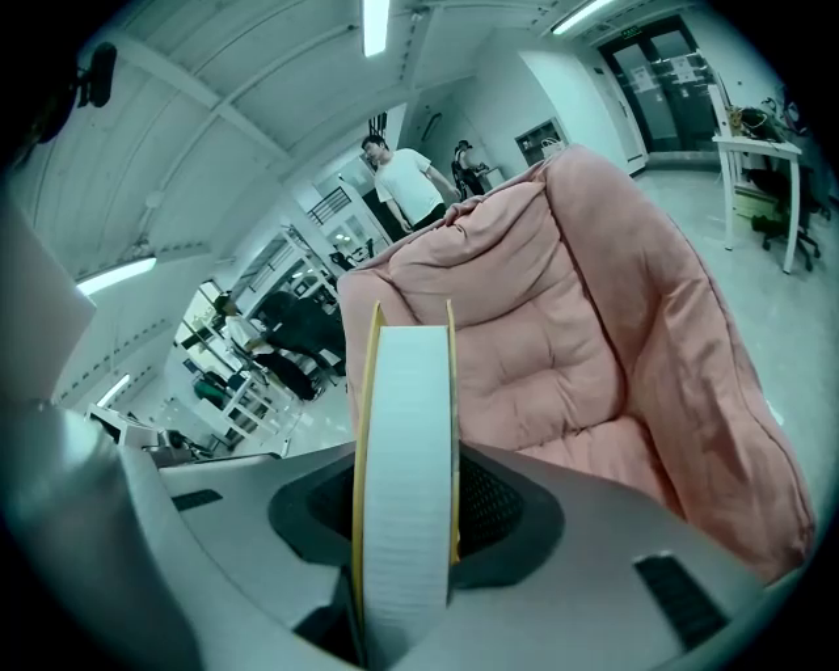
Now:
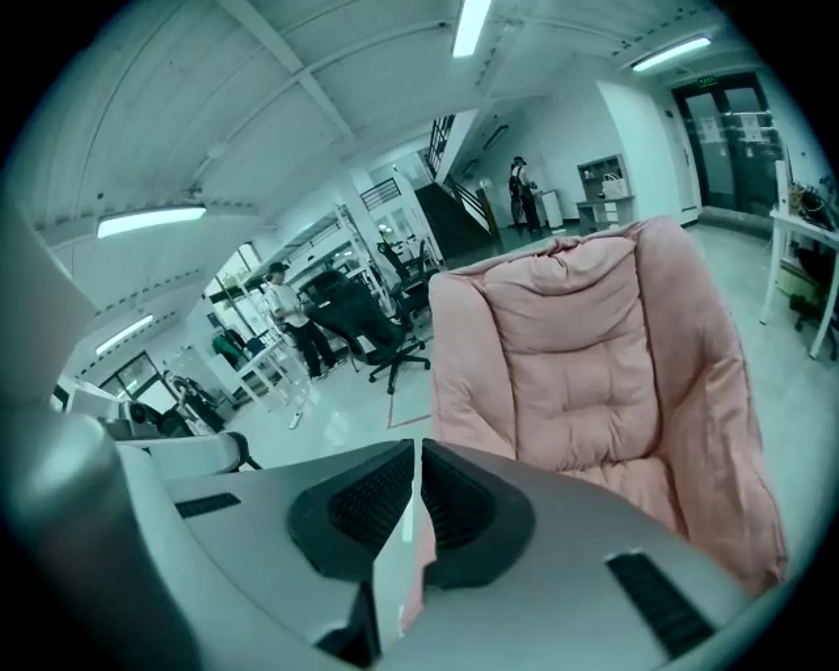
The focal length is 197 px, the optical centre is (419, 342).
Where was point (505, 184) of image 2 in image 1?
[450, 170]
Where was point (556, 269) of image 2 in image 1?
[454, 236]
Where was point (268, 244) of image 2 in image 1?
[228, 278]
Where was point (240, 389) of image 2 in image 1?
[231, 430]
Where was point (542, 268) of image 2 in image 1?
[438, 239]
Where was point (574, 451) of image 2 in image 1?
[524, 426]
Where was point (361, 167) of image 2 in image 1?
[306, 182]
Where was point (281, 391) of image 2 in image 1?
[271, 421]
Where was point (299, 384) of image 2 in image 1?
[288, 410]
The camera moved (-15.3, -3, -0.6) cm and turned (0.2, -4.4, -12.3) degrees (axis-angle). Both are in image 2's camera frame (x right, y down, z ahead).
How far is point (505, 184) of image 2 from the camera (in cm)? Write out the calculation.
Same point in image 1: (450, 170)
Lens distortion: too large to triangulate
Depth ≈ 359.0 cm
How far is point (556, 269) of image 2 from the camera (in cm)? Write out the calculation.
Same point in image 1: (454, 236)
Lens distortion: too large to triangulate
Depth ≈ 36.0 cm
